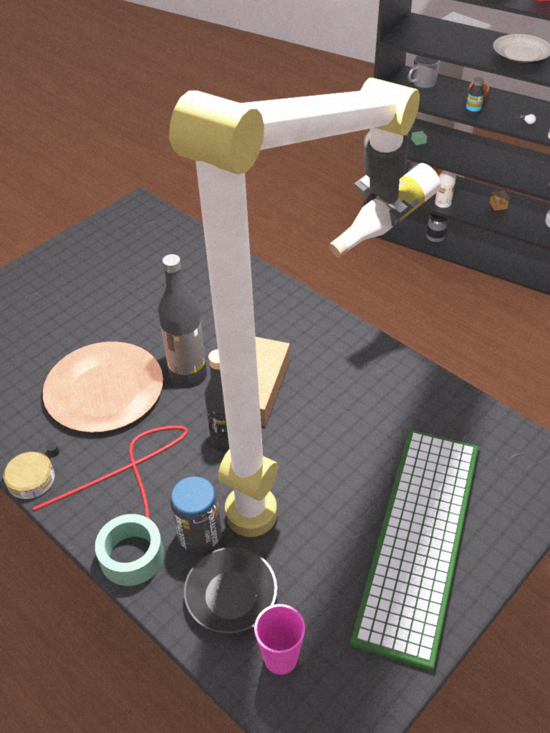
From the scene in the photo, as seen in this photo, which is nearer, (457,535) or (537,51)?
(457,535)

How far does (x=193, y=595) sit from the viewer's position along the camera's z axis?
1279mm

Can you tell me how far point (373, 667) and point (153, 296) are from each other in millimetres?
935

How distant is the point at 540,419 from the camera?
2.423m

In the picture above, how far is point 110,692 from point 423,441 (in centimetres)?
101.3

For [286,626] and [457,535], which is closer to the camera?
[286,626]

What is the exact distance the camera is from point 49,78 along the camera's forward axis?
3.893 m

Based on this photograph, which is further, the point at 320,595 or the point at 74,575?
the point at 74,575

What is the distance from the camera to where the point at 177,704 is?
73.81 inches

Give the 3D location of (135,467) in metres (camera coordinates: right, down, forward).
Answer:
(-0.255, 0.186, 1.461)

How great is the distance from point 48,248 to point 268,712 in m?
1.199

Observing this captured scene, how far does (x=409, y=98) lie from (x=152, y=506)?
2.627ft

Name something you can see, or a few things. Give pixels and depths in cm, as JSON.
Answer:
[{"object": "plate", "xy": [229, 590], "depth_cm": 129.7}, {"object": "keyboard", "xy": [416, 552], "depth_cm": 132.6}]

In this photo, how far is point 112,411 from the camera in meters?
1.554

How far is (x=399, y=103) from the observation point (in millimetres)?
1158

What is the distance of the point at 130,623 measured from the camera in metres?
2.011

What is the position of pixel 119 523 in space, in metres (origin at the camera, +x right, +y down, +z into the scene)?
(-0.260, 0.263, 1.334)

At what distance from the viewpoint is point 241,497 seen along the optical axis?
131.1cm
